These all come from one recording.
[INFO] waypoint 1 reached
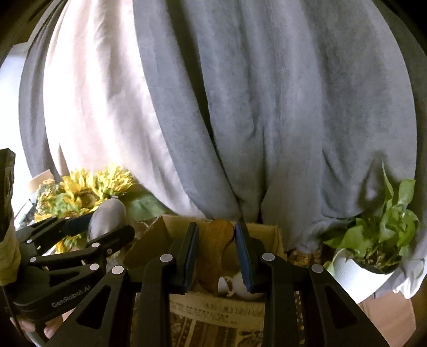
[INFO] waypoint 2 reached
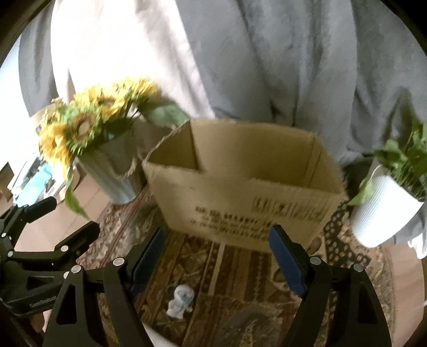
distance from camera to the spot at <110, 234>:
0.275 meters
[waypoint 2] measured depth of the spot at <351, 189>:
0.298 meters
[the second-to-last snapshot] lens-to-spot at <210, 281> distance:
0.102 meters
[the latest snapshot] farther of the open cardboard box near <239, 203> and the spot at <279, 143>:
The spot at <279, 143>
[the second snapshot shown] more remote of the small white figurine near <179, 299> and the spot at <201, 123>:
The spot at <201, 123>
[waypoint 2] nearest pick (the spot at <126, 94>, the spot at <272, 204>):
The spot at <272, 204>
